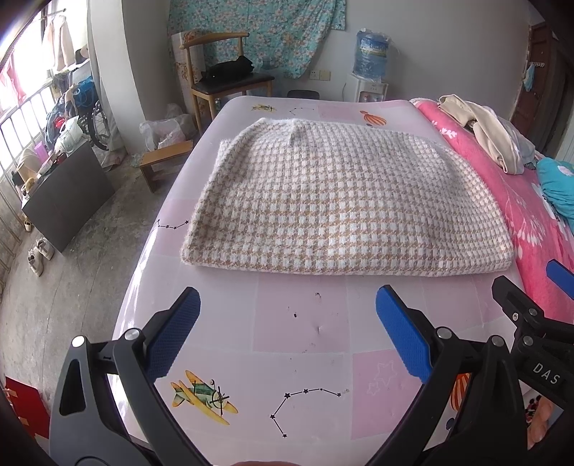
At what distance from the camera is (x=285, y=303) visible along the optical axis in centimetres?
22.0

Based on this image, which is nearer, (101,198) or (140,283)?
(140,283)

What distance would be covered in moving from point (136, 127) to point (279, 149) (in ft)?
4.74

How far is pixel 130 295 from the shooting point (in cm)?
21.8

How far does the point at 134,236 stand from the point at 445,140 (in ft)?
4.03

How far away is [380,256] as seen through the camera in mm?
218

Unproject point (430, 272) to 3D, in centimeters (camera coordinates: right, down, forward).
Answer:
(17.0, 5.2, 22.1)

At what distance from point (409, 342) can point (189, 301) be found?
3.88 inches

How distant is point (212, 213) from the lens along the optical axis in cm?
25.0

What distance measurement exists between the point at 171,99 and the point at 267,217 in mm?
1656

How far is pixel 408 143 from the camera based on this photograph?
33.0 cm

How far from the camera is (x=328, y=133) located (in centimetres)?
32.5

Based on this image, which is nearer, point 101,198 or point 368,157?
point 368,157

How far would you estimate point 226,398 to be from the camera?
0.521 ft

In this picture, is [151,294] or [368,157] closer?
[151,294]

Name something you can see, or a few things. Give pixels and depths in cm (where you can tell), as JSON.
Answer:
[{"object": "yellow aeroplane", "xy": [203, 396], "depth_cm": 15.8}, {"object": "star constellation", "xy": [305, 391], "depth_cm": 16.5}, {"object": "water dispenser", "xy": [370, 68]}, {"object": "houndstooth garment", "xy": [344, 204], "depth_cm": 24.4}, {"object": "wooden chair", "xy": [233, 85], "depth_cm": 93.0}, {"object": "pale pink sheet", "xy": [301, 323], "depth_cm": 20.7}]

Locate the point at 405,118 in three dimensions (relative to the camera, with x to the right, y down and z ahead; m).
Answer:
(0.324, -0.307, 0.491)

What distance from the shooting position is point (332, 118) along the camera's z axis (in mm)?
494
